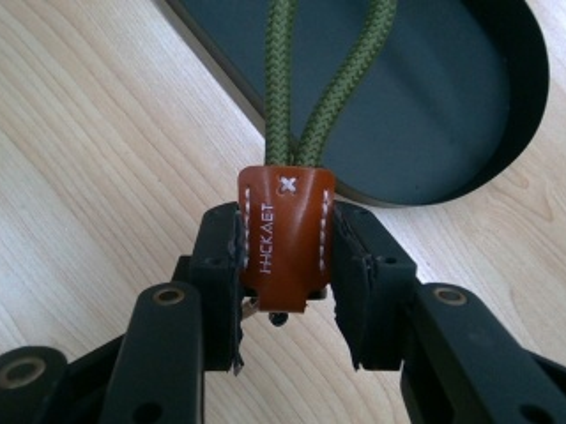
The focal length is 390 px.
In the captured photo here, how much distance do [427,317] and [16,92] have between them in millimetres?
264

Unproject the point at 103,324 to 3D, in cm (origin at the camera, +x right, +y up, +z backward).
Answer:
(-10.7, -6.7, -22.1)

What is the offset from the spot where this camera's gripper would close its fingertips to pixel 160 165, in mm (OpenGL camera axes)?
(-75, 35, -118)

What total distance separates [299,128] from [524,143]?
0.415ft

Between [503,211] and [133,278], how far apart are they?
0.23m

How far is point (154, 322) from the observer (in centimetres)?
6.2

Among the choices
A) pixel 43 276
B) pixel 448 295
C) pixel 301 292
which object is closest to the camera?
pixel 448 295

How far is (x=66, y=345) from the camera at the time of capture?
0.22 metres

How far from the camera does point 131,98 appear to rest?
23.2 centimetres

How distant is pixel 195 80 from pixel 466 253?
198 mm

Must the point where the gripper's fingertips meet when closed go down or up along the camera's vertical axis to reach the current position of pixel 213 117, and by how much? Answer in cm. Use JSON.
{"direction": "up", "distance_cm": 6.5}

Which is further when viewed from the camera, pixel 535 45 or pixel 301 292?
pixel 535 45

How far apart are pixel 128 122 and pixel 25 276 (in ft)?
0.37

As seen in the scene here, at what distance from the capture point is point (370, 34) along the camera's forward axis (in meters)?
0.10

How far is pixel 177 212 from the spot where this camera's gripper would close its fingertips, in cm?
13.3

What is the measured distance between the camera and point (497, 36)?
0.816 ft

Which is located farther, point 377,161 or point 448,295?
point 377,161

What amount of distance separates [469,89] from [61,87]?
25.6cm

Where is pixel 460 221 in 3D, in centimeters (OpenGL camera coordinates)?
(10.9, -0.6, -24.5)

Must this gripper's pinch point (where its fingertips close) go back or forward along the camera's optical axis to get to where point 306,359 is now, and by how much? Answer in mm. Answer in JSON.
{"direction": "forward", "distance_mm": 118}

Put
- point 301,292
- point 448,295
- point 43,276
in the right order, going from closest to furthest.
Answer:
point 448,295
point 301,292
point 43,276

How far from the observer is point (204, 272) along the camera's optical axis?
0.07 m

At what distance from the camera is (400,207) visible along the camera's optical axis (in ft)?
0.79

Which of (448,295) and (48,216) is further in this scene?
(48,216)

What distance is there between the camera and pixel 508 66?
25.2 centimetres

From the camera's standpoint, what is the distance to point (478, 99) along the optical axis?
9.86 inches

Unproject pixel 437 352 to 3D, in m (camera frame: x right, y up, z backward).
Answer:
(0.024, -0.022, -0.063)
